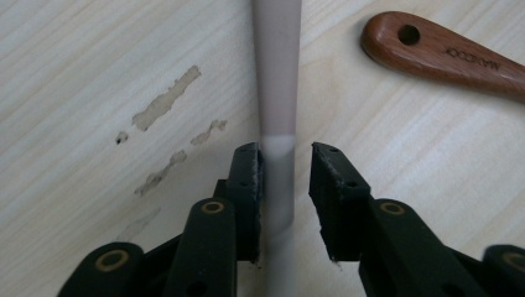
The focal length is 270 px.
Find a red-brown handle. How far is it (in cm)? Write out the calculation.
Location: (407, 42)
Opposite edges: (439, 80), (453, 32)
Size in pixels = √((453 − 439)² + (80 − 32)²) = 50 px
Actual size ≈ 2.0 cm
Distance from the camera = focal length × actual size / size in pixels = 270 × 2.0 / 50 = 10.8 cm
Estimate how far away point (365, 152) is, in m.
0.13
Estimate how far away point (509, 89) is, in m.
0.12
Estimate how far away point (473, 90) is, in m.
0.13
